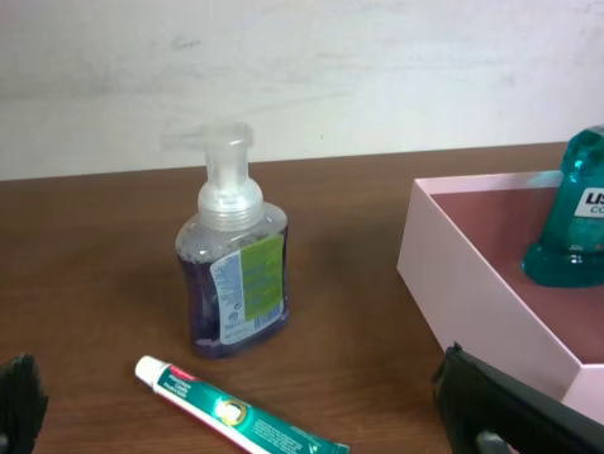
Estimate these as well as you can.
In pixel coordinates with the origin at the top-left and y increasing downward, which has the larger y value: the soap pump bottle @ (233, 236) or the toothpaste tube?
the toothpaste tube

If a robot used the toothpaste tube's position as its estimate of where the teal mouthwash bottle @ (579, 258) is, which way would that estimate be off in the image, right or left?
left

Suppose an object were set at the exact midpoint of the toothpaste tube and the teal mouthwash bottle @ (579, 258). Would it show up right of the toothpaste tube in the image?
yes

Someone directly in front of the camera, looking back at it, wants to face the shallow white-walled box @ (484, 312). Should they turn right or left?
left

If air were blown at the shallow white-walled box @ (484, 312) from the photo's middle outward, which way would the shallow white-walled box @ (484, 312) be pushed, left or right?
right

